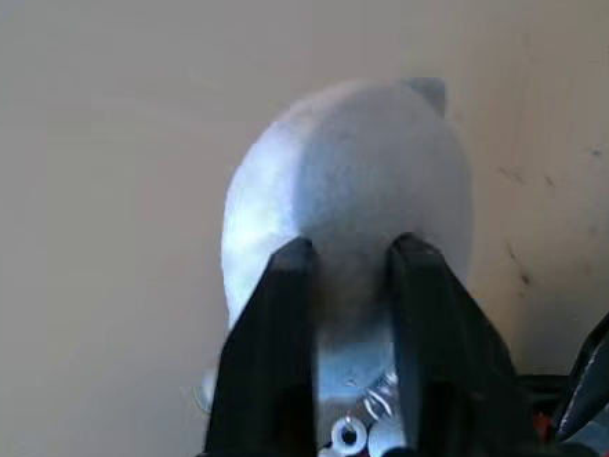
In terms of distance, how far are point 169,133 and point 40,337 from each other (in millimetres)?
99

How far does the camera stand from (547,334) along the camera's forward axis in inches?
6.99

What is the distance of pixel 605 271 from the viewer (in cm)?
18.9

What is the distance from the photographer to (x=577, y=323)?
0.587ft

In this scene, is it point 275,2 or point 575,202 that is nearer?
point 575,202

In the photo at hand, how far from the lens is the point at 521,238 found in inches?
7.82

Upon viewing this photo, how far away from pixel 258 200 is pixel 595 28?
231mm

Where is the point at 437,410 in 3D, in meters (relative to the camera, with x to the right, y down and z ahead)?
(0.018, 0.025, 0.075)

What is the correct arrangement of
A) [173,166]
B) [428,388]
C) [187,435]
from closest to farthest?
[428,388] < [187,435] < [173,166]

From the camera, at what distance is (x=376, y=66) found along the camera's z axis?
0.255 metres

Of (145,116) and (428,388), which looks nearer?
(428,388)

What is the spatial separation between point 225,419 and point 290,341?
0.017m

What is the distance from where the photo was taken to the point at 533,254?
0.195 m

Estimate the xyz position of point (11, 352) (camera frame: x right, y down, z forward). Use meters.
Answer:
(-0.098, 0.042, 0.182)

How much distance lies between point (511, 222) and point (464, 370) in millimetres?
139

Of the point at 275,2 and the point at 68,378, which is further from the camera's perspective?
the point at 275,2

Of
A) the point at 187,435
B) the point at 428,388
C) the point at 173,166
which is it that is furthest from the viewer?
the point at 173,166

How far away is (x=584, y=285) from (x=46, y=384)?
0.183 metres

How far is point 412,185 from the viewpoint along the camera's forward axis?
12.0cm

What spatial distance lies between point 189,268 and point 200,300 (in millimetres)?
14

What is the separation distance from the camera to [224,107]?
0.804ft

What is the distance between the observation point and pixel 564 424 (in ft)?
0.418

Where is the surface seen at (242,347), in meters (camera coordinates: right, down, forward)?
(-0.009, 0.018, 0.083)
